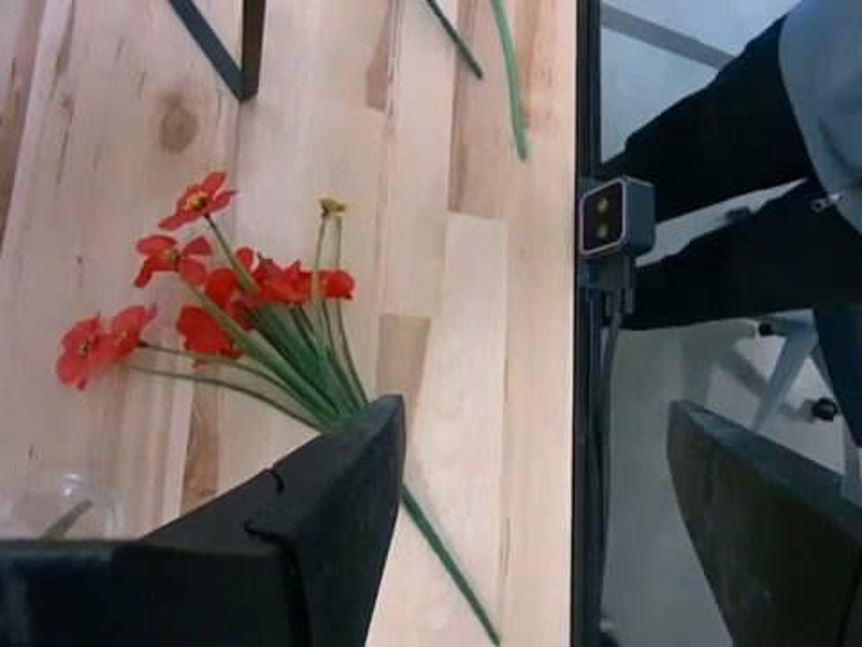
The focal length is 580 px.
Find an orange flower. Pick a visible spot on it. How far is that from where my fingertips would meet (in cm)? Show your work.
Where the fingertips would meet: at (545, 430), depth ≈ 11.0 cm
Orange flower: at (203, 198), depth ≈ 26.0 cm
Forward = object depth − fingertip depth = 26.0 − 11.0 = 15.0 cm
Right of the fingertips ≈ -14.0 cm
Down from the fingertips ≈ -7.7 cm
Total distance = √(forward² + right² + down²) = √(15.0² + (-14.0)² + (-7.7)²) = 21.9 cm
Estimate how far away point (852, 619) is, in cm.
6.2
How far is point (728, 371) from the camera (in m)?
1.59
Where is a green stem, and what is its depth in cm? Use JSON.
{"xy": [514, 99], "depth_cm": 40.2}
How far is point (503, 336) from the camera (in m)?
0.38
